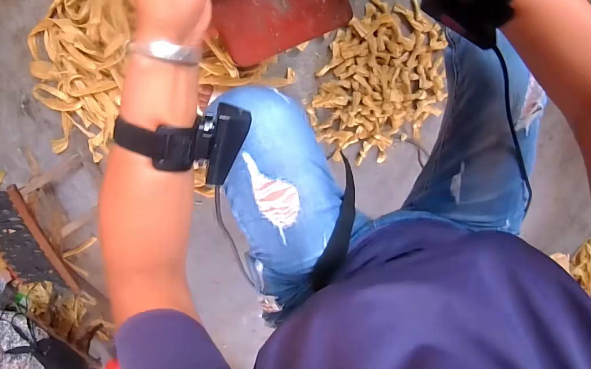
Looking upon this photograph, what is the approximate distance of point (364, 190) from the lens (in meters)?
0.96

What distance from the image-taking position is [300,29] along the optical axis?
28.9 centimetres

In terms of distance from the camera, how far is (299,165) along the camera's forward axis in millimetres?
354

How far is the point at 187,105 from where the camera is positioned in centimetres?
25.6

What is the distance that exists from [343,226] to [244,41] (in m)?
0.26

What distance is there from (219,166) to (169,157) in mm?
54

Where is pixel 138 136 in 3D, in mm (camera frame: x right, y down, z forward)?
(-114, -33, 239)

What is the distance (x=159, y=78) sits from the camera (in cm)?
22.7

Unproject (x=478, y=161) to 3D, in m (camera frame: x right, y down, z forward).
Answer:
(0.218, -0.019, 0.381)

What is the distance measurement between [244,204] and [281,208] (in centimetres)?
4.0

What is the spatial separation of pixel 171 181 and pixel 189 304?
117 mm

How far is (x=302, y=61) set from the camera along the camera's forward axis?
2.383ft

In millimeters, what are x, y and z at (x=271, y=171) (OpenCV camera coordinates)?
(-23, -13, 338)

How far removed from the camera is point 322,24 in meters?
0.29

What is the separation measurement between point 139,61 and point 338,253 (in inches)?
12.49

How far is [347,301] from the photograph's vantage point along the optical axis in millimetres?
259

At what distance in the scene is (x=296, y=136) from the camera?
13.73 inches
